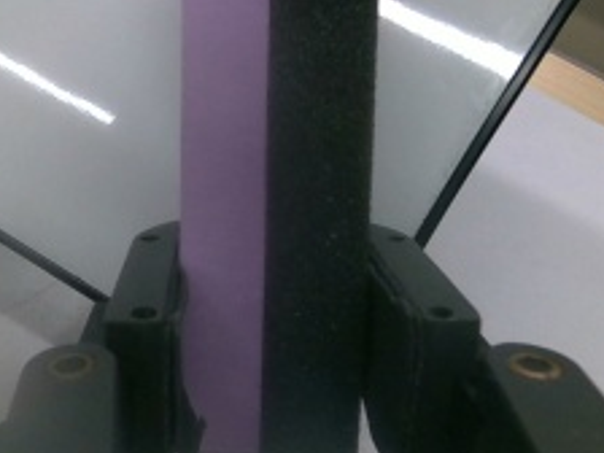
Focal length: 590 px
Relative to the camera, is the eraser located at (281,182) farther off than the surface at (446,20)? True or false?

False.

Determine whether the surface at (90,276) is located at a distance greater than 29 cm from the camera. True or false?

False.

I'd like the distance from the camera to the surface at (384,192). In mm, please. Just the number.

132

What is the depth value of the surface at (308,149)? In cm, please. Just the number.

8.3

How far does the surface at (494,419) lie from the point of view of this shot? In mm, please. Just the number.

70

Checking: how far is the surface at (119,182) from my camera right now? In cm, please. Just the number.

13.2

